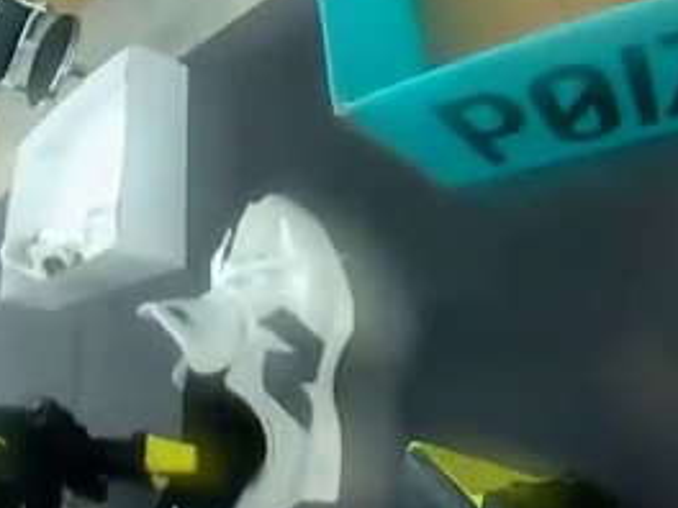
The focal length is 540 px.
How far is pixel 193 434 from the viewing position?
38.9 cm

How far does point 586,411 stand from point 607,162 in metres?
0.172

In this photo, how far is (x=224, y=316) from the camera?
40.3 centimetres

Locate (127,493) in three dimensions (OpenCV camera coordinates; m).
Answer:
(-0.263, 0.317, 0.620)

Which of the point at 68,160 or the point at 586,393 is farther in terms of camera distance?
the point at 68,160

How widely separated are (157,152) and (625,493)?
1.951 ft

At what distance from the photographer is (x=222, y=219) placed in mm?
600

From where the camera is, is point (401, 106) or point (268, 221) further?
point (268, 221)

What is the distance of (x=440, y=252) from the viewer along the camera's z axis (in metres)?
0.433

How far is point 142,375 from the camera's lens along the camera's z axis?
64.0cm

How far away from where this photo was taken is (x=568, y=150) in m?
0.361

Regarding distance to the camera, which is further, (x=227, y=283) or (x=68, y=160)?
(x=68, y=160)

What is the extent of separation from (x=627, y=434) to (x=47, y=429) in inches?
16.25

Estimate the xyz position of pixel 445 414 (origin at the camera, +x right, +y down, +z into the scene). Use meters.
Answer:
(0.086, 0.122, 0.404)

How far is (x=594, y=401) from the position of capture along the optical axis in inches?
13.29

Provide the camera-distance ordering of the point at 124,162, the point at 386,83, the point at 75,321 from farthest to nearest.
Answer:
the point at 75,321 > the point at 124,162 > the point at 386,83

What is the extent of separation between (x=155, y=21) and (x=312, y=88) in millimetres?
2193

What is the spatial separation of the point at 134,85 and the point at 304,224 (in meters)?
0.313

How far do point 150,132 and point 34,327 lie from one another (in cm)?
49.5

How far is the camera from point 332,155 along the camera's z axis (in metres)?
0.517

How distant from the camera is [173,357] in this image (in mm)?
609

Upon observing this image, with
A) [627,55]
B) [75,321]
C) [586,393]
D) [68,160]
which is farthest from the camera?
[68,160]

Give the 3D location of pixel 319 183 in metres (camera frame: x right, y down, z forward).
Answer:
(-0.018, -0.068, 0.522)
